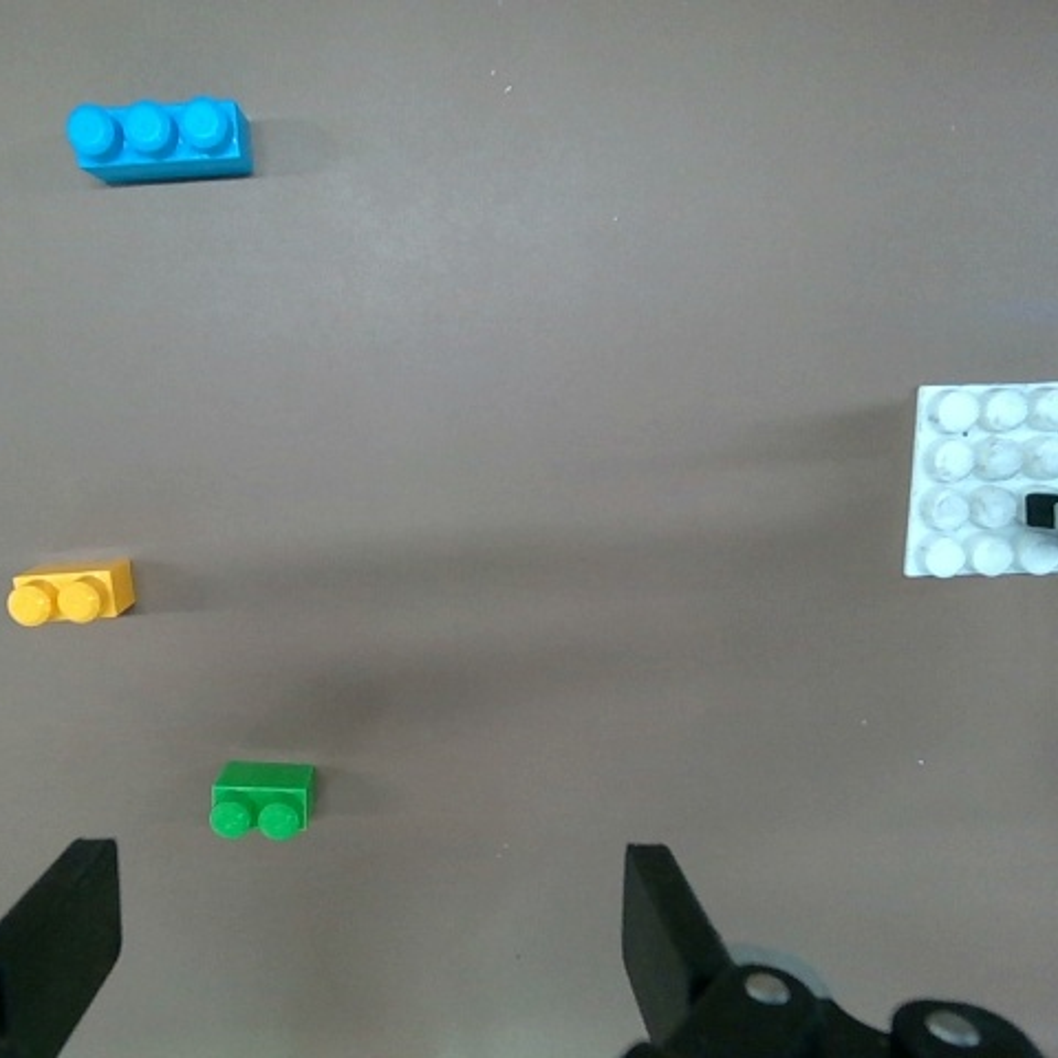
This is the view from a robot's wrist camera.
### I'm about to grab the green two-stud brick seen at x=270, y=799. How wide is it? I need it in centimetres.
I'd say 6.5 cm.

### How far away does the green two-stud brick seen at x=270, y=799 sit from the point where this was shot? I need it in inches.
Roughly 22.0 in from the viewpoint.

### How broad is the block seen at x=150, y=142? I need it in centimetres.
About 4.7 cm, judging by the image.

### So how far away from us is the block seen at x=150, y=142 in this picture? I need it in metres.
0.478 m or so.

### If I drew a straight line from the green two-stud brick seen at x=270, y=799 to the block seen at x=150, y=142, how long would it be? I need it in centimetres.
I'd say 40.6 cm.

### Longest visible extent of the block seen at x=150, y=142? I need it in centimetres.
I'd put the block seen at x=150, y=142 at 10.0 cm.

